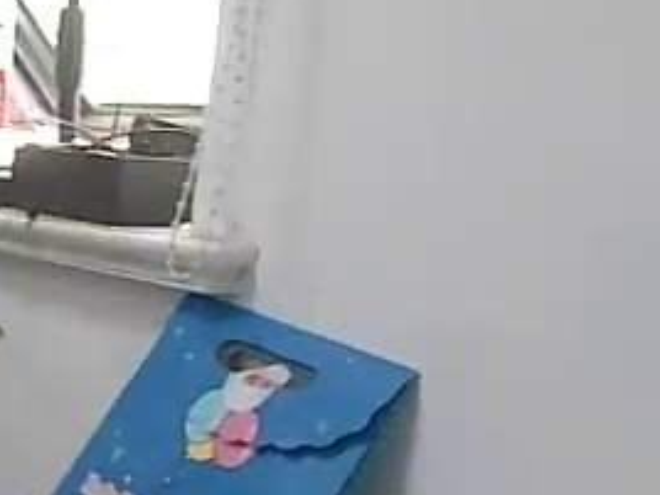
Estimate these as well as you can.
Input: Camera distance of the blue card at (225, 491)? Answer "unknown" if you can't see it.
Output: 0.61 m
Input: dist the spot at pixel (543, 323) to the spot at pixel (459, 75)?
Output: 0.14 m
